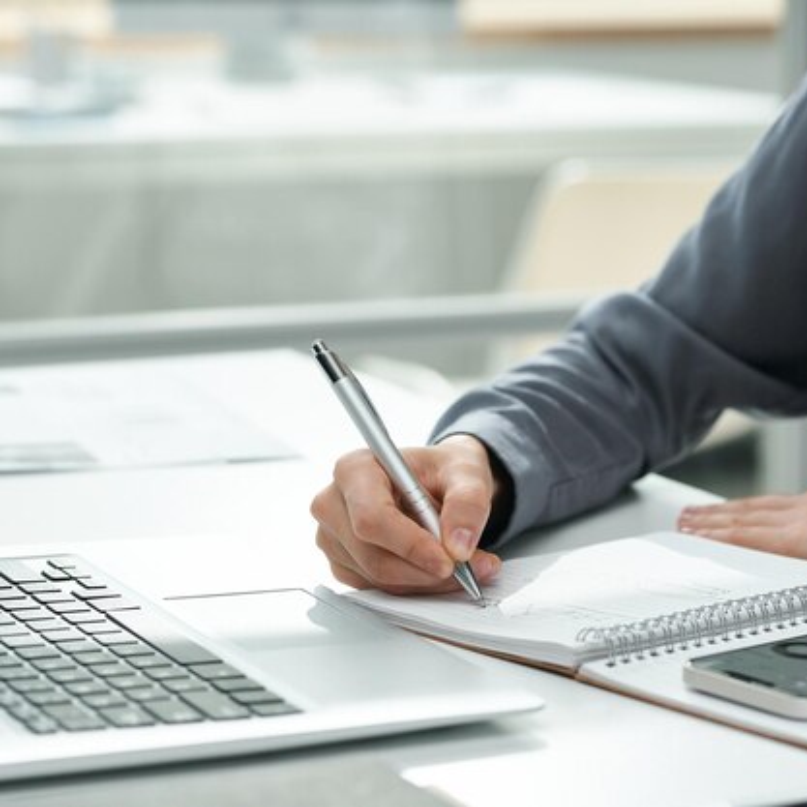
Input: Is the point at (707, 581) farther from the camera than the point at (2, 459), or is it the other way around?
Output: the point at (2, 459)
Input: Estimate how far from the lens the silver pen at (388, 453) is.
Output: 1.44 m
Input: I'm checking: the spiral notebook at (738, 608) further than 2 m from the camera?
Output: nope
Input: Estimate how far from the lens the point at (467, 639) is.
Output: 1.34 m
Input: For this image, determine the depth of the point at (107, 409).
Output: 1.85 m
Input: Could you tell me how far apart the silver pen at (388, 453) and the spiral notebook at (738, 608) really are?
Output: 0.20 m
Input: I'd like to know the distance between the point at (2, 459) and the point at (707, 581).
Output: 0.47 m
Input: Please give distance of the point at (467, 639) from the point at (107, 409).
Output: 0.56 m
